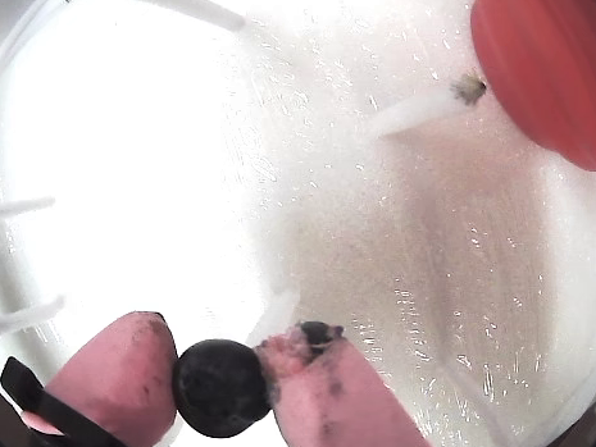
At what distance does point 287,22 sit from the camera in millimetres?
166

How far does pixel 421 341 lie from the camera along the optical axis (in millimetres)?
175

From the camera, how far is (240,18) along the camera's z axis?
0.538 ft

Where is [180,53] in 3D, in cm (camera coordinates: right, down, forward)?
(-4.4, -6.3, 16.3)

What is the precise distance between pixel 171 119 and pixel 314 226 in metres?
0.07

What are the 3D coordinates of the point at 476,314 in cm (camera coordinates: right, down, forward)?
(6.4, 3.4, 17.5)

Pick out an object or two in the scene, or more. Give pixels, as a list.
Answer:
- ribbed red cup (562,45)

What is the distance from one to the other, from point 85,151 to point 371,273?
119mm

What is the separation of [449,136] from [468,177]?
0.02 metres

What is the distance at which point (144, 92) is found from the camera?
16.2 cm

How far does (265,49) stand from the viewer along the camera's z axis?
16.6cm

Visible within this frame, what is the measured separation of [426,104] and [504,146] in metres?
0.03

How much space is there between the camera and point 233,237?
16.9 centimetres

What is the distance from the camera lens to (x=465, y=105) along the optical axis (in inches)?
6.66

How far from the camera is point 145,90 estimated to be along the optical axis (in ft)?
0.53
